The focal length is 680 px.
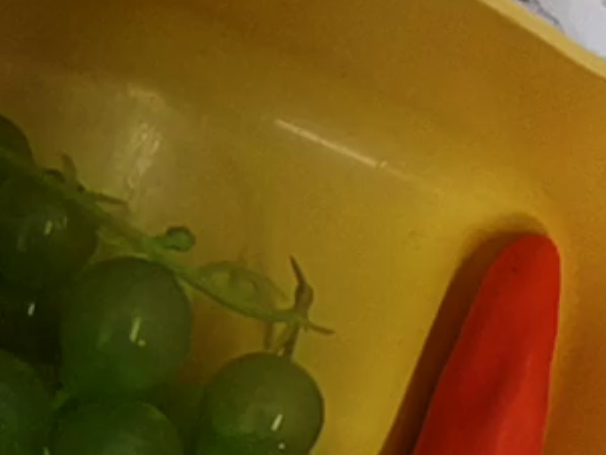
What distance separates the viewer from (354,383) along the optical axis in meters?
0.142

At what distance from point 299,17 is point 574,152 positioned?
0.185 feet

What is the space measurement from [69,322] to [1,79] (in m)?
0.051

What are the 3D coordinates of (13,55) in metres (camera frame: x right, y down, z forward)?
(-0.051, -0.031, 0.111)

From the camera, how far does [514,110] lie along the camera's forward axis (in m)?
0.112

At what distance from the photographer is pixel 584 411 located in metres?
0.145

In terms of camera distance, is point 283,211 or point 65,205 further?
point 283,211

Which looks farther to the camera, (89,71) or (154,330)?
(89,71)

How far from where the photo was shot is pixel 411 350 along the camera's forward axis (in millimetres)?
147

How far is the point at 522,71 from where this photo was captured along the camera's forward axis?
0.319 ft

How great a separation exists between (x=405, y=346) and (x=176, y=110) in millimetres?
70

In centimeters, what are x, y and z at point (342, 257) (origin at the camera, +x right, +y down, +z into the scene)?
(0.8, 0.6, 13.9)

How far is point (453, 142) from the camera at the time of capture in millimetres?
134

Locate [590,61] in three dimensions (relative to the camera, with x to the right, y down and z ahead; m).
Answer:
(0.041, -0.023, 0.089)

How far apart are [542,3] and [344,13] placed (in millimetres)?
87

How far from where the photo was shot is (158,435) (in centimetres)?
8.7

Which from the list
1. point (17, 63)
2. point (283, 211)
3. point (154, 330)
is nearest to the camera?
point (154, 330)

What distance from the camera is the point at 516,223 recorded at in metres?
0.150

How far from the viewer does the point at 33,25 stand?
11.1 cm

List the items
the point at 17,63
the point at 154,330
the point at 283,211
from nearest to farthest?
the point at 154,330 < the point at 17,63 < the point at 283,211

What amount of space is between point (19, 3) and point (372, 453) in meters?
0.117

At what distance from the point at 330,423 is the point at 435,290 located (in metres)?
0.037
